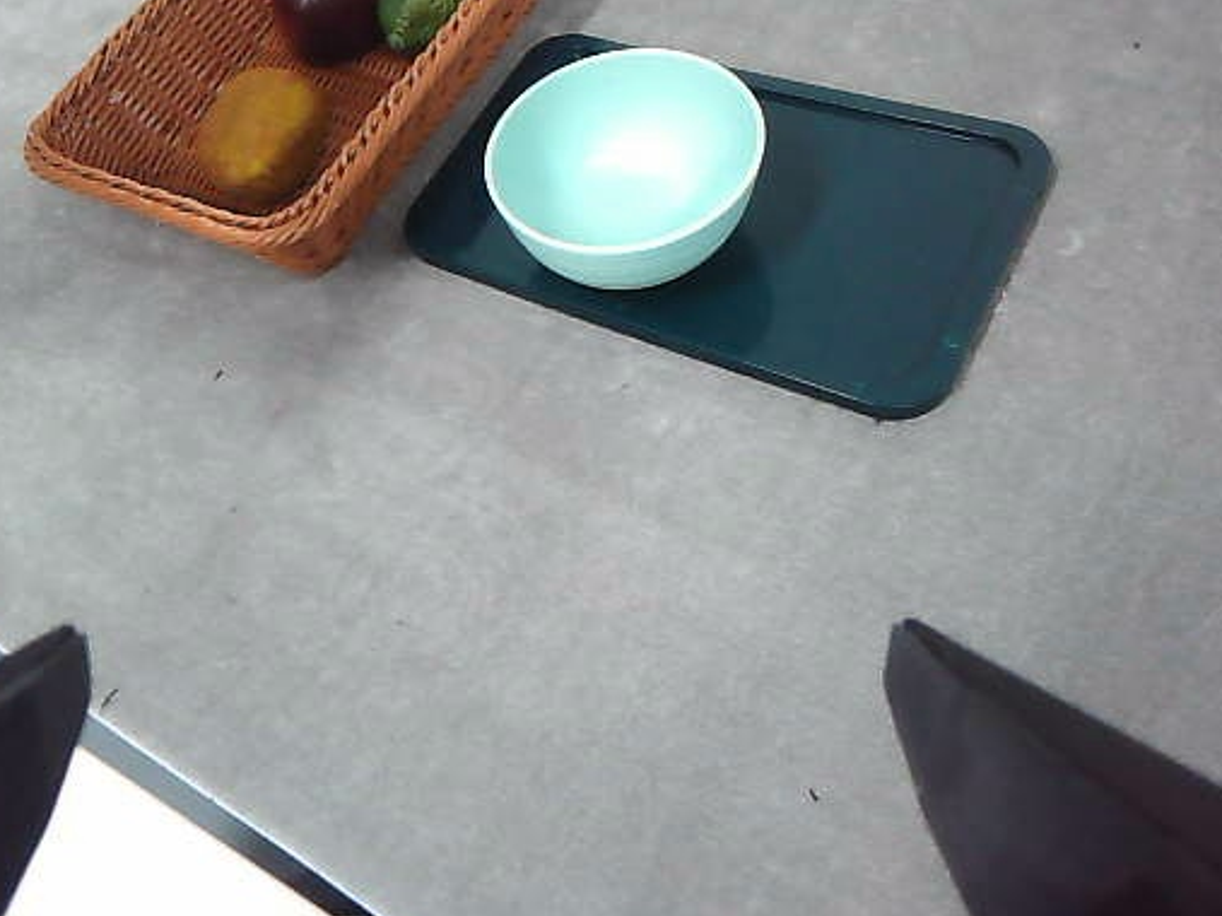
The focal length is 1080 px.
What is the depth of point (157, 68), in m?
0.597
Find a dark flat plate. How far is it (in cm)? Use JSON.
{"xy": [902, 256], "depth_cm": 46.8}
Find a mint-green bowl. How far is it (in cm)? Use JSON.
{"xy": [625, 162], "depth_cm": 51.4}
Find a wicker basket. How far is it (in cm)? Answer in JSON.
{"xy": [157, 75], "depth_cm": 59.8}
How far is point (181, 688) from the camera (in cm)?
43.7
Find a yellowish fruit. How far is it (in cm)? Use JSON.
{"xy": [263, 131], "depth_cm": 53.0}
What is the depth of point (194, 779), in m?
0.416
